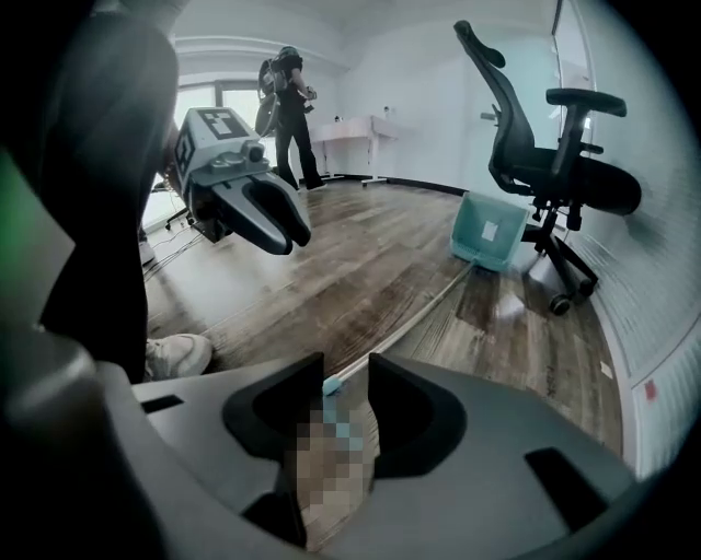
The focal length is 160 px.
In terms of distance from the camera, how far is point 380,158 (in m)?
2.32

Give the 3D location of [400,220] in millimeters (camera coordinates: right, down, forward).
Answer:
(304, -321, 929)

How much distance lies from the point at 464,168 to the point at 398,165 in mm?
992

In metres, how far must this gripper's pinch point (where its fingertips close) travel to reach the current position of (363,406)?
0.19

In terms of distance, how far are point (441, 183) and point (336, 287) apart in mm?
2373

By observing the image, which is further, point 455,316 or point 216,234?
point 455,316

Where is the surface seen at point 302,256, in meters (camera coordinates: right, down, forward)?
(-0.173, -0.067, 0.601)

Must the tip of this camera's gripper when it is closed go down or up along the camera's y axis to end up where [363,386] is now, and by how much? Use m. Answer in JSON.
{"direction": "down", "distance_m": 0.132}

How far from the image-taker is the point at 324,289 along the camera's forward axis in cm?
44.6

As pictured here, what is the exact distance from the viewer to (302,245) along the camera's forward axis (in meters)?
0.19

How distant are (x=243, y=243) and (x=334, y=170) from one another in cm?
295.0

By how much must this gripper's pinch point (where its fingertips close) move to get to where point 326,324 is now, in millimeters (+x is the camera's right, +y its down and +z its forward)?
(-42, 56, 243)

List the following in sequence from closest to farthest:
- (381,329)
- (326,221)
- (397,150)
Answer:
(381,329) < (326,221) < (397,150)

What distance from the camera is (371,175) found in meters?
2.59

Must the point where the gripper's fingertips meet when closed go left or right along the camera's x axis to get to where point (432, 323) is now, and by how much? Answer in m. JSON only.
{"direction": "right", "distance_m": 0.192}

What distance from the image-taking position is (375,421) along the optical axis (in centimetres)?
19.5

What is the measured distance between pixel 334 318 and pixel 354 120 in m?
2.53

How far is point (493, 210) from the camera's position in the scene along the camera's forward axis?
47.3cm

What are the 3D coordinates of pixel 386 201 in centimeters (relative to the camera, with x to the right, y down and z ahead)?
(31.7, -62.6, 133.3)

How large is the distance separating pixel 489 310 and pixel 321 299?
44.8 cm

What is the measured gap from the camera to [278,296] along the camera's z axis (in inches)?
16.70

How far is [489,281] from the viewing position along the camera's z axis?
45.2cm

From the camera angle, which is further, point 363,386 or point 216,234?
point 363,386

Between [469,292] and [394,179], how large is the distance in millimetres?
2547

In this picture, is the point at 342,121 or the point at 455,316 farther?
the point at 342,121

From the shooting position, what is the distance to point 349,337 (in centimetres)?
32.1

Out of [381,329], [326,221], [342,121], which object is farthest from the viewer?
[342,121]
